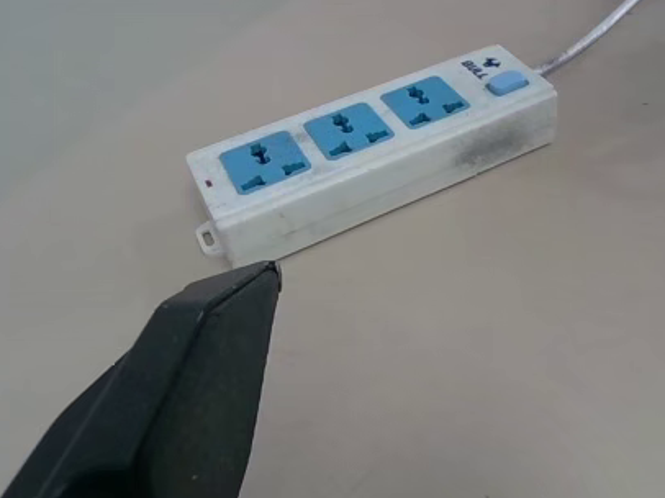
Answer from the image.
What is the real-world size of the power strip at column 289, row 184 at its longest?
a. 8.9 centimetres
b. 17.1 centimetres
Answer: b. 17.1 centimetres
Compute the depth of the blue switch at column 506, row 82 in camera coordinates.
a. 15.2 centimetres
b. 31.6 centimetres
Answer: b. 31.6 centimetres
